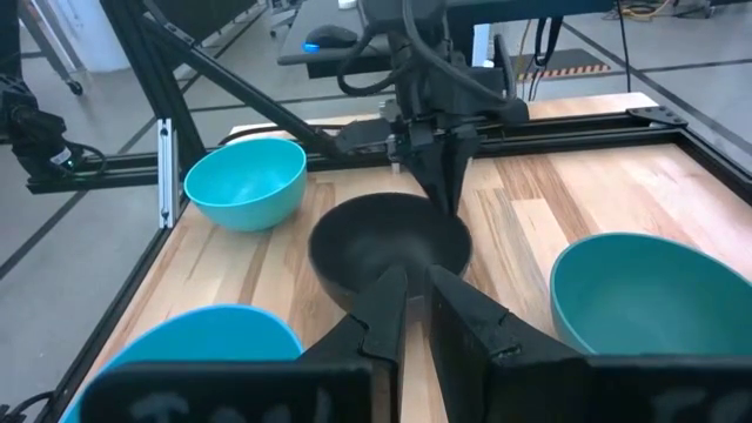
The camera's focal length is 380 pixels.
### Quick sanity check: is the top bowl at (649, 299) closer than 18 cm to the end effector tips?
No.

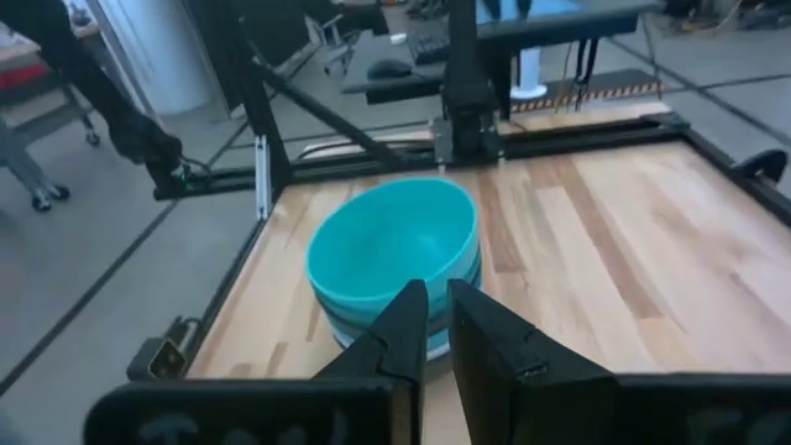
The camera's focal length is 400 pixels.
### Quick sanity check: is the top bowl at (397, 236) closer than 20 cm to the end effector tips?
No.

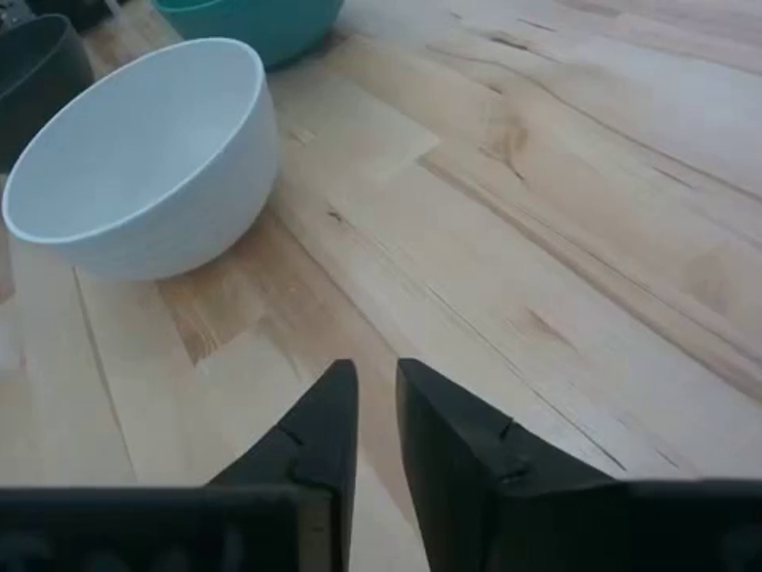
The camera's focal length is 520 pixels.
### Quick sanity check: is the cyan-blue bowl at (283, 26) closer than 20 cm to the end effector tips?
No.

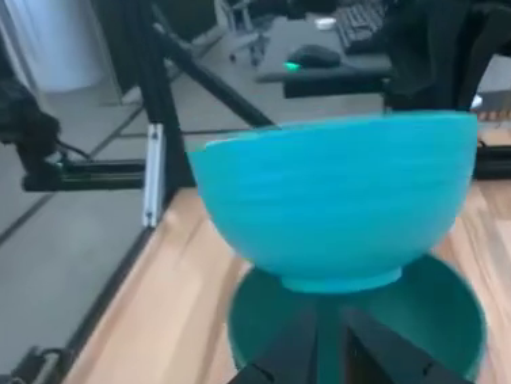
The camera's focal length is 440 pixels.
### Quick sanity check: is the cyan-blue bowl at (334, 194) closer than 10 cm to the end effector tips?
Yes.

